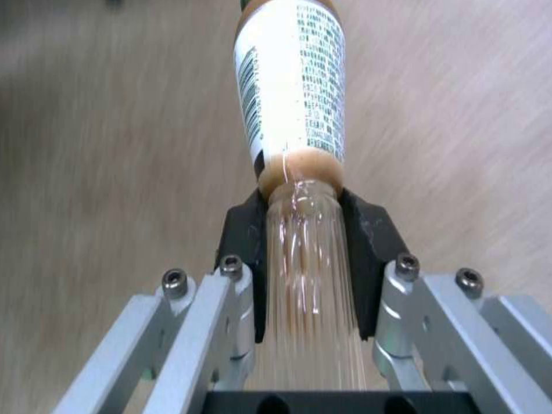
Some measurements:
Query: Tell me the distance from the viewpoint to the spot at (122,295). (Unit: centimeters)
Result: 27.8
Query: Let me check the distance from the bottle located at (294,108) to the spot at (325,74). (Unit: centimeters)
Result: 1.9
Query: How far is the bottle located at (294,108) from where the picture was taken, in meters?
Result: 0.116
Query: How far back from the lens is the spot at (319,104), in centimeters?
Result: 11.8
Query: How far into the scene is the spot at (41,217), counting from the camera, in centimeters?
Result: 29.9
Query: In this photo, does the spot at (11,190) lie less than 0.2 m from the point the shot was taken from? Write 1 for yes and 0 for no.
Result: 0
